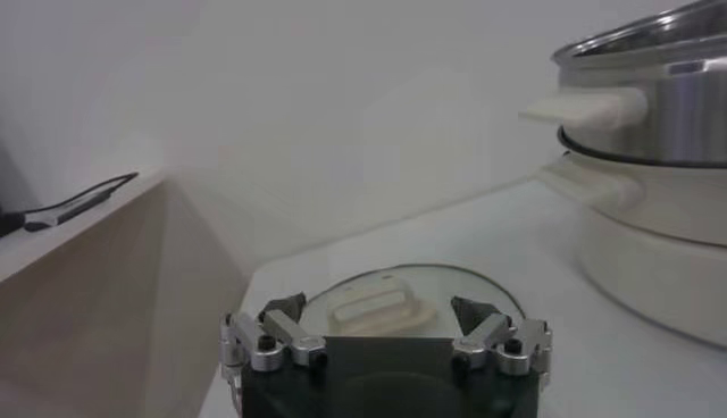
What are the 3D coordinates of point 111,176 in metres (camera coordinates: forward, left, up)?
(0.562, 0.385, 0.051)

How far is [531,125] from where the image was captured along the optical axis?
59.8cm

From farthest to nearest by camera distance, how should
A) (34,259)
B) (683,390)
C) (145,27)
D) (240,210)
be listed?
(240,210) > (145,27) > (34,259) > (683,390)

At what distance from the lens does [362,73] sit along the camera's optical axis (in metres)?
0.55

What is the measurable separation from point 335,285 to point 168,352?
1.304ft

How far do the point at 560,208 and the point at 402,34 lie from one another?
0.33 meters

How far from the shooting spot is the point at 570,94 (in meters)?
0.27

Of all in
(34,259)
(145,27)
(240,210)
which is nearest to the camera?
(34,259)

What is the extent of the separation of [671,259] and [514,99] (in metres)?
0.38

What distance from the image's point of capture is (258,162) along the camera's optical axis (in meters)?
0.58

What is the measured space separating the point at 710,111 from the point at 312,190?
1.584ft

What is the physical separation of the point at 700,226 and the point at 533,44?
0.41m

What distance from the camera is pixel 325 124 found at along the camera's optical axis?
56.8 centimetres

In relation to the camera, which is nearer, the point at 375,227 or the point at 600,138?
the point at 600,138

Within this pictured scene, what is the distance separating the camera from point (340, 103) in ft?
1.84

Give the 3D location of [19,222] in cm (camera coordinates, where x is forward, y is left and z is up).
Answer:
(41.5, 38.8, -1.3)

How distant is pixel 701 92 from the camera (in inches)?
8.13

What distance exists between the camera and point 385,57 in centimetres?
54.2

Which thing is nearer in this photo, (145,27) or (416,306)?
(416,306)

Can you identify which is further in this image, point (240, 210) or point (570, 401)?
point (240, 210)

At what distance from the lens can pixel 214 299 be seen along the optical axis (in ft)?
2.13

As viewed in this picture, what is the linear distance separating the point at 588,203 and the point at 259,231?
487 millimetres

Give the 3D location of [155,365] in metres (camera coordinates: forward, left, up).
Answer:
(0.677, 0.385, -0.282)
